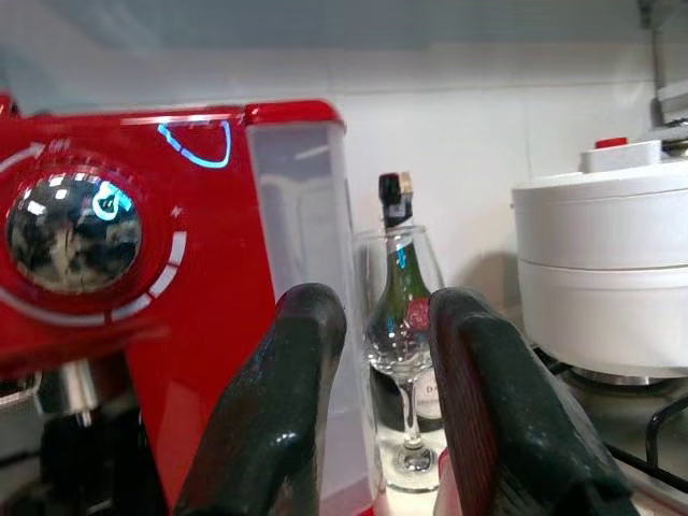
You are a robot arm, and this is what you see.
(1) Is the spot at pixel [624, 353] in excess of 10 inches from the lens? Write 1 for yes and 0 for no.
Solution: 1
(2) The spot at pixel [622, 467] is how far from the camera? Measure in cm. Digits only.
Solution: 32.0
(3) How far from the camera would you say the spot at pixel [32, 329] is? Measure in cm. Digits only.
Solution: 16.1
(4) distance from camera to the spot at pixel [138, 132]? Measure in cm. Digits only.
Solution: 17.7
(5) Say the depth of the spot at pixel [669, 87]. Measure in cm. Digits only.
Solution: 72.6
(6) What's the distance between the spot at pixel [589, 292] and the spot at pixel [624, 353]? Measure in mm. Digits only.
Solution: 56
